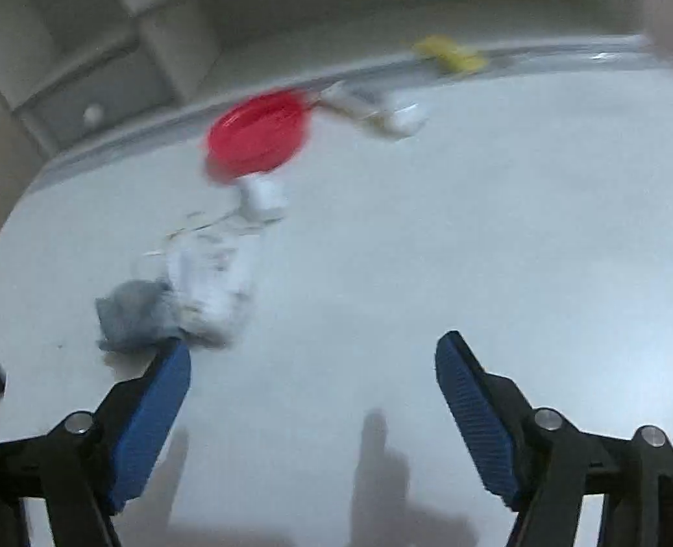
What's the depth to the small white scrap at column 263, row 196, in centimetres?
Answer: approx. 24.3 centimetres
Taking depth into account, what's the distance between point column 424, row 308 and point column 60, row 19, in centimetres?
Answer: approx. 62.3 centimetres
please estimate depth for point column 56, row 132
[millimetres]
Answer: approx. 425 millimetres
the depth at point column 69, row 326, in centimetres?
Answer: approx. 24.3 centimetres
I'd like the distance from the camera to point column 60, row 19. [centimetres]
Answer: approx. 39.0 centimetres
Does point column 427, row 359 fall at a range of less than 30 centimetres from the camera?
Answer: yes
